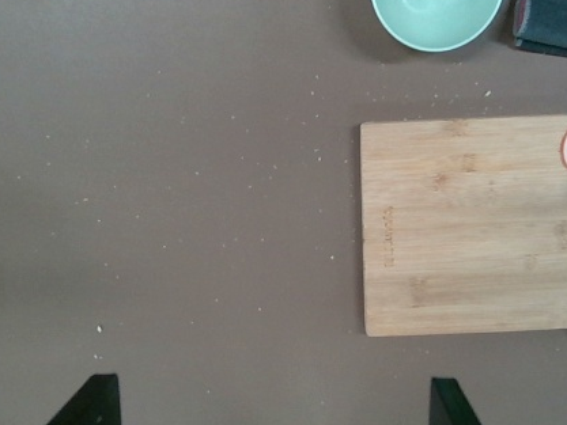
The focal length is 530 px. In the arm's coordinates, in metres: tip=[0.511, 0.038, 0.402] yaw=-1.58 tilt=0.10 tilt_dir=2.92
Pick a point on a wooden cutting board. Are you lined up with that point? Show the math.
Wooden cutting board: pixel (472, 247)
Where the gripper would land: (308, 173)
Error right in the image ≈ 0.175 m
Error up in the image ≈ -0.081 m
Image right, in the arm's axes = (cos(yaw), sin(yaw)) = (cos(-1.58), sin(-1.58)) = (-0.009, -1.000)
Image up, in the arm's axes = (-sin(yaw), cos(yaw)) = (1.000, -0.009)
Move = error right × image right + error up × image up = 0.175 × (-0.009, -1.000) + (-0.081) × (1.000, -0.009) = (-0.083, -0.174) m
New position = tip + move = (0.511, 0.038) + (-0.083, -0.174) = (0.428, -0.136) m
Length of the move = √((-0.083)² + (-0.174)²) = 0.193 m
Lined up (within 0.02 m)? 0.193 ≥ 0.02, so no
